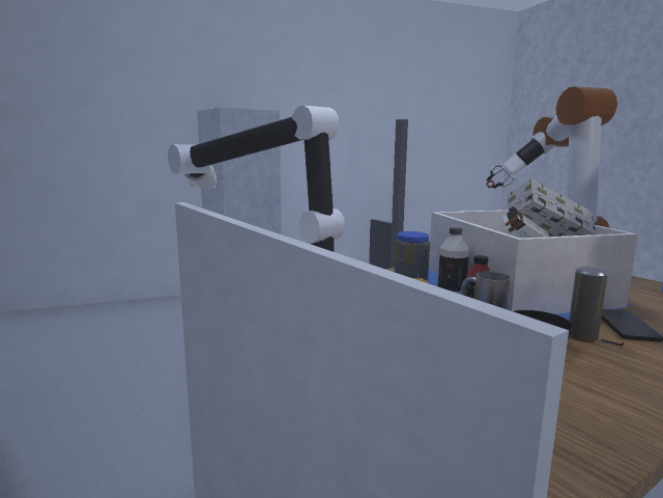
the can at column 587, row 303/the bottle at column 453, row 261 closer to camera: The can
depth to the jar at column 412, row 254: 115.6 centimeters
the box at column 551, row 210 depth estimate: 103.6 centimeters
